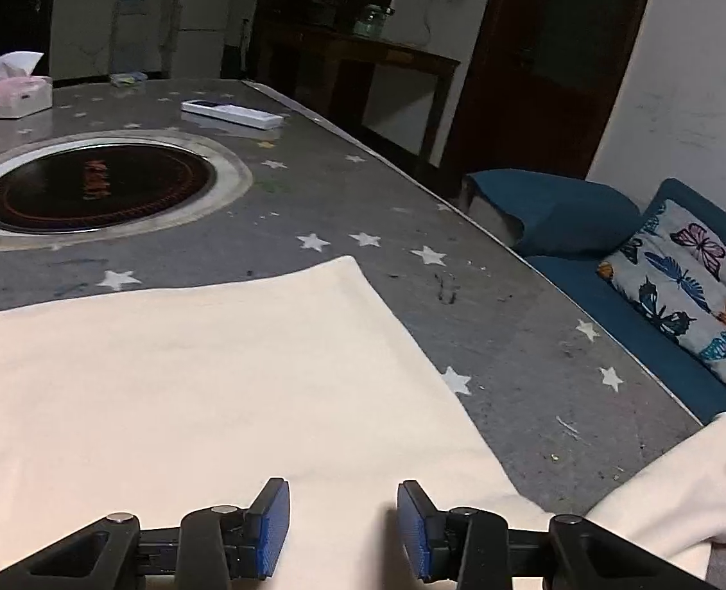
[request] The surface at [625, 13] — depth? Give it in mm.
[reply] 1606mm.
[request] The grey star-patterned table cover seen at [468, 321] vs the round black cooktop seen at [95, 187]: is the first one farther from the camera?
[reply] No.
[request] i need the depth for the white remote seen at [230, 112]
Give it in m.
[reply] 0.619m.
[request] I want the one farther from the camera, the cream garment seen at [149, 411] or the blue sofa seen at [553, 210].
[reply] The blue sofa.
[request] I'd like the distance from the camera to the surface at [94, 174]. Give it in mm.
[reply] 413mm.
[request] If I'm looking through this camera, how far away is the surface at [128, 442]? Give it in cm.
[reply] 16.7cm.
